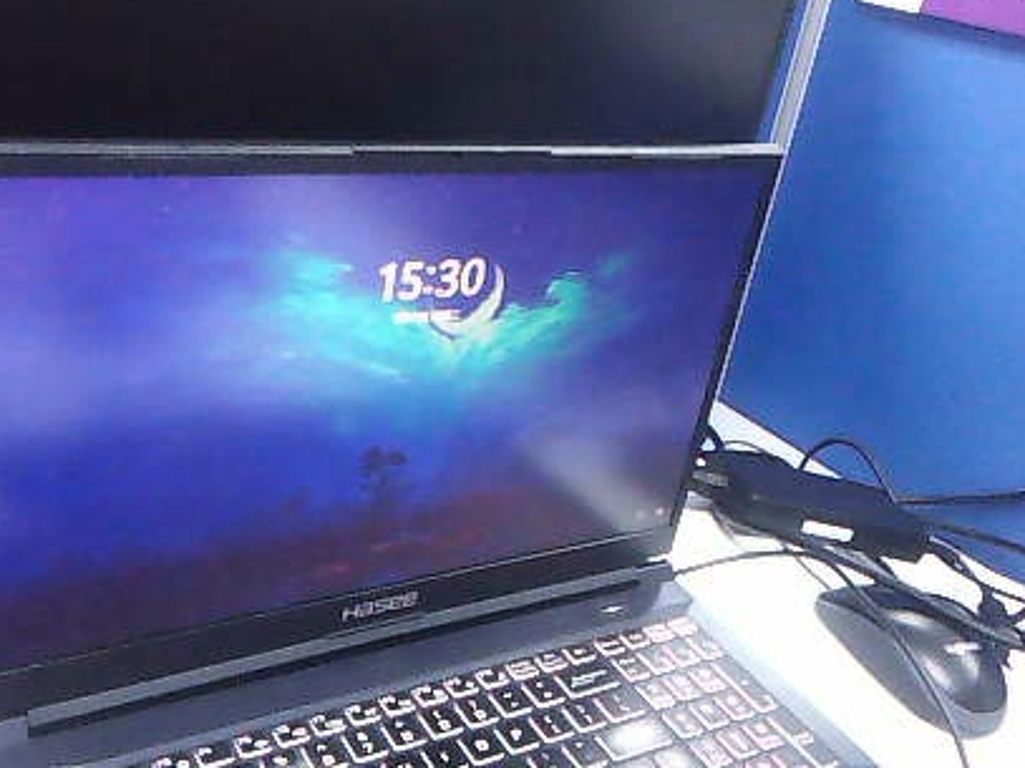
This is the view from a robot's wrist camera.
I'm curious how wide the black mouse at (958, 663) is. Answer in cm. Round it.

About 5 centimeters across.

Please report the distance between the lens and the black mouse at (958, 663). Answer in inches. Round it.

I'd say 22 inches.

